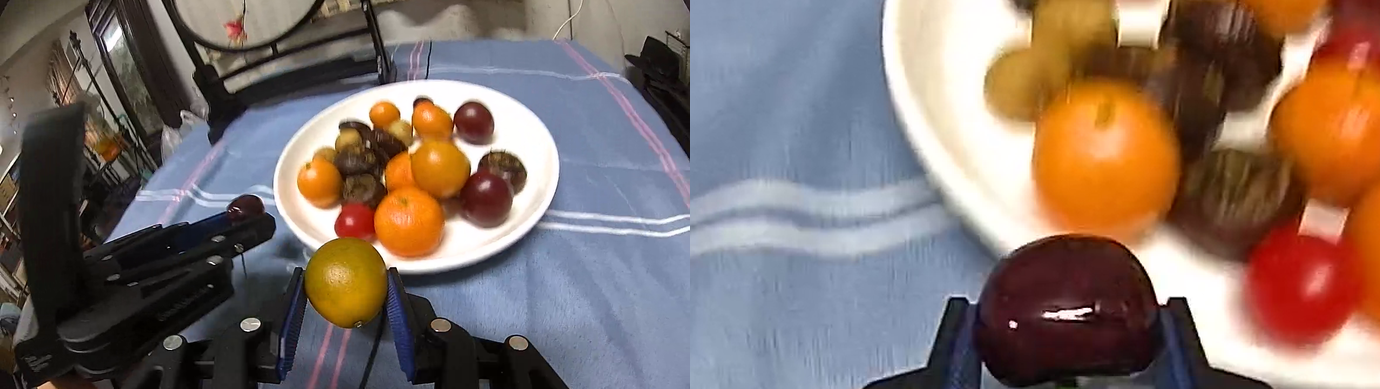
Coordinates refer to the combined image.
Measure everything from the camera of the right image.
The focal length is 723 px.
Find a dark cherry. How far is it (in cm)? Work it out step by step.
Position in the image: (1067, 307)
Endpoints: (977, 318), (1155, 299)
Span in the image = √((1155 − 977)² + (318 − 299)²) = 179 px
Real span ≈ 2.9 cm
Distance from the camera = focal length × real span / span in the image = 723 × 2.9 / 179 = 11.7 cm
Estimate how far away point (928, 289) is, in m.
0.184
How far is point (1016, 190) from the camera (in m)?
0.195
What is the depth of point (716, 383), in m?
0.157
